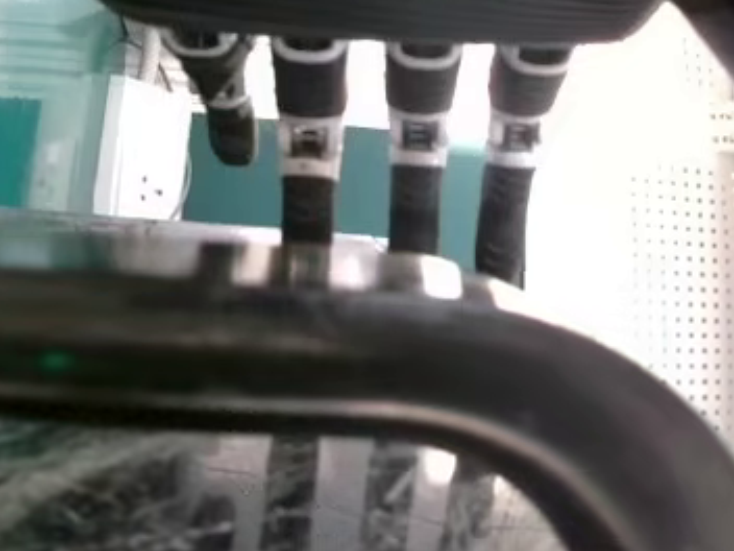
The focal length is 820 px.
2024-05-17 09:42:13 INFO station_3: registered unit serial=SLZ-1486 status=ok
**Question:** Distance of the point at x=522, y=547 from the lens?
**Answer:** Approximately 6.2cm

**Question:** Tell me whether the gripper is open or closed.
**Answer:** The gripper looks open, with its fingers extended.

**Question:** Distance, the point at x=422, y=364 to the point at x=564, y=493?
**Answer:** Approximately 1.3cm

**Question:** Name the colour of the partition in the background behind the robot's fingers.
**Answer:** It is teal green.

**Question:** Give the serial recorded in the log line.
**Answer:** SLZ-1486

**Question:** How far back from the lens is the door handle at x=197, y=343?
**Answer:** Approximately 3.9cm

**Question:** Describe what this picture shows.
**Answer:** Black and light-grey robotic fingers hang down from the top of the view behind a blurry, shiny dark curved bar, with a teal partition, a white box and a perforated white panel in the background.

